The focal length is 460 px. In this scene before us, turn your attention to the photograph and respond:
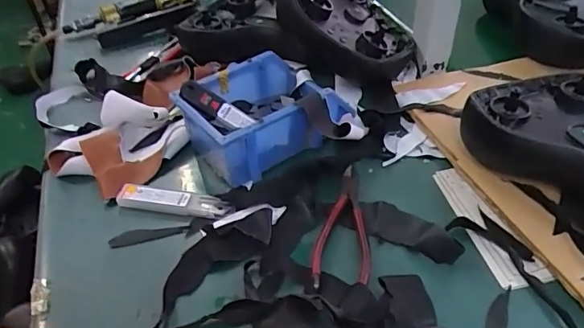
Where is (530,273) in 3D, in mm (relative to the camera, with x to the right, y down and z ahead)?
(210, 97, 401)

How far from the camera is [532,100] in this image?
1.691 feet

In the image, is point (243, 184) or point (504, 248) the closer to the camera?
point (504, 248)

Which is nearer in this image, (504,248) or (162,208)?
(504,248)

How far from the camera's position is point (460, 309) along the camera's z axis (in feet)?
1.244

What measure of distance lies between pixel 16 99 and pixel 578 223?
2.317m

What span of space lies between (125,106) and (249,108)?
160 mm

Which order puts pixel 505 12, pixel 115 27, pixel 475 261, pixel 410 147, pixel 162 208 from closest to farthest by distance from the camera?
pixel 475 261
pixel 162 208
pixel 410 147
pixel 505 12
pixel 115 27

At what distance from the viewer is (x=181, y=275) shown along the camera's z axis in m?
0.418

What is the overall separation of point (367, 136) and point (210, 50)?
0.315 m

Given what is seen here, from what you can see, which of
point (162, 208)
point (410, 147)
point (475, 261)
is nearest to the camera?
point (475, 261)

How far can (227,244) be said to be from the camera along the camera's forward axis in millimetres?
438

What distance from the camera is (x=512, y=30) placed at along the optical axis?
26.57 inches

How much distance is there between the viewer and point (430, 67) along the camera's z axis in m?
0.612

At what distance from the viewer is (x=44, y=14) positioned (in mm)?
2169

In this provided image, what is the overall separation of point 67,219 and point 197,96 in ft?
0.630

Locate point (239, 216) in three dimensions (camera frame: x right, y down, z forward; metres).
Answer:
(-0.054, 0.054, 0.471)

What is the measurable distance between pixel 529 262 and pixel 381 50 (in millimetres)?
306

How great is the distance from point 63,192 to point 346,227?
0.318 m

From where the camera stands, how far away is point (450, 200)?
0.477 metres

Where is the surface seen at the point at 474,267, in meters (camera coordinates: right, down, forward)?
(0.166, 0.094, 0.414)

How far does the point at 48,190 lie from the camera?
1.688 feet

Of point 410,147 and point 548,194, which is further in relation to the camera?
point 410,147
